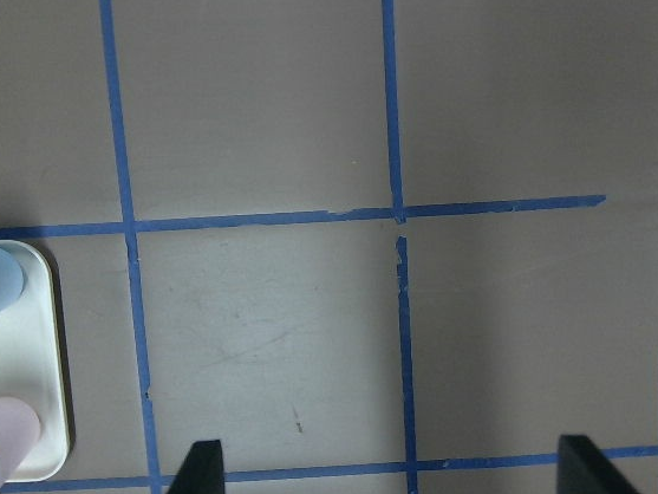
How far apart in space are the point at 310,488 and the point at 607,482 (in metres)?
0.44

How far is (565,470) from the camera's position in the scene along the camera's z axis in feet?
0.45

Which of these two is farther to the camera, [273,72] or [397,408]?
[397,408]

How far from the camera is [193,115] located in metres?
0.48

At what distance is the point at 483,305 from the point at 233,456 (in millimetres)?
270

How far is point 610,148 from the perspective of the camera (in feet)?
1.56

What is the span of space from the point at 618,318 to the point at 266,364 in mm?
325

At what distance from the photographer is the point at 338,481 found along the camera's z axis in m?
0.51

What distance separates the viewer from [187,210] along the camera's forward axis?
48.7cm

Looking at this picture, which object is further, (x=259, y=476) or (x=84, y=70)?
(x=259, y=476)

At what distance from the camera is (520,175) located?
18.92 inches

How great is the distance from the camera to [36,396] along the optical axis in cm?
50.2

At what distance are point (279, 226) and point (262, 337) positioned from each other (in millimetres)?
102

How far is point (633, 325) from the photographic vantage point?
0.49 metres

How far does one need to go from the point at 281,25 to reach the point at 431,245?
0.23 metres

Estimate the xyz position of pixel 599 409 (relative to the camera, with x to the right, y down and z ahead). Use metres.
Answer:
(0.252, 0.152, 0.503)

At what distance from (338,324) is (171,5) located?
310 millimetres

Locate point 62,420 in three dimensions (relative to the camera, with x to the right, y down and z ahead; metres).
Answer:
(-0.241, 0.156, 0.499)

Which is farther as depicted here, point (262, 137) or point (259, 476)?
point (259, 476)

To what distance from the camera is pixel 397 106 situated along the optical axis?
0.48 meters

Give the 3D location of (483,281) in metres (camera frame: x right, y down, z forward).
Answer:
(0.140, 0.032, 0.491)
